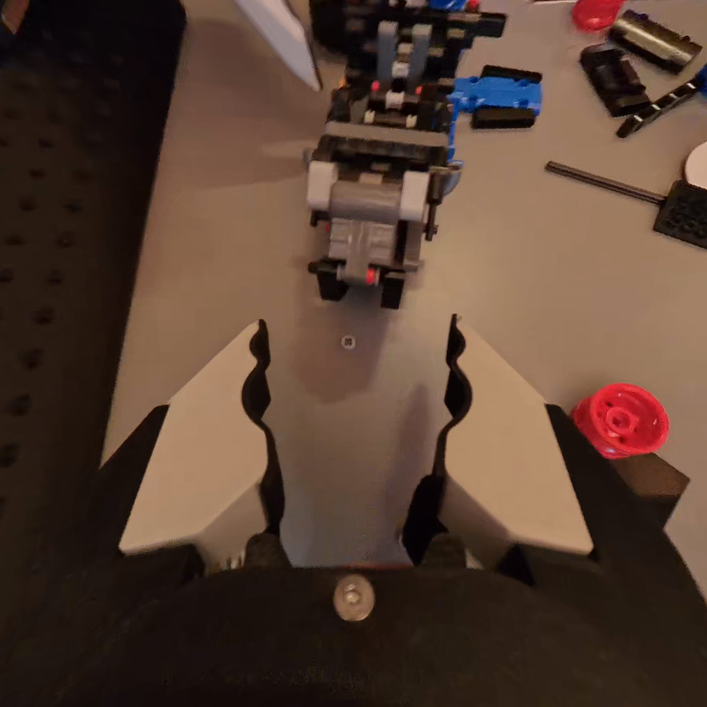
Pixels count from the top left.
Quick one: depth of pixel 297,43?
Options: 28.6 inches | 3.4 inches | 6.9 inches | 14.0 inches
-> 6.9 inches
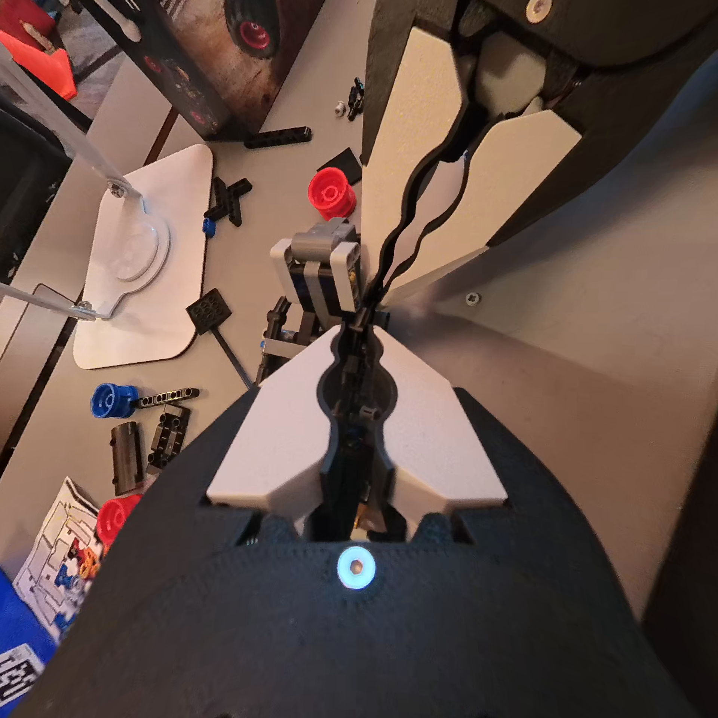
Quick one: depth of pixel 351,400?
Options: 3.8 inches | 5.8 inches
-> 5.8 inches
